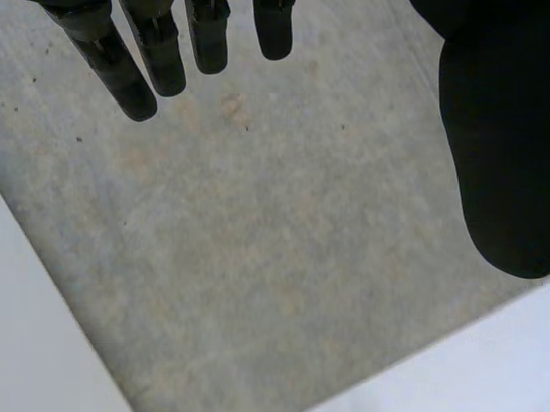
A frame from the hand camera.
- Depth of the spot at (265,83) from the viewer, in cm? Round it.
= 50
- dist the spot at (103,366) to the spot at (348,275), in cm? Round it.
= 35
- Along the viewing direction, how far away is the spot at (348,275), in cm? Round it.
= 52
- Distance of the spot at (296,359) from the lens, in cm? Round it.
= 53
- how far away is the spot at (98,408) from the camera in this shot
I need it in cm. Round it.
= 49
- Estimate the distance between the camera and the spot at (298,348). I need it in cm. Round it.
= 53
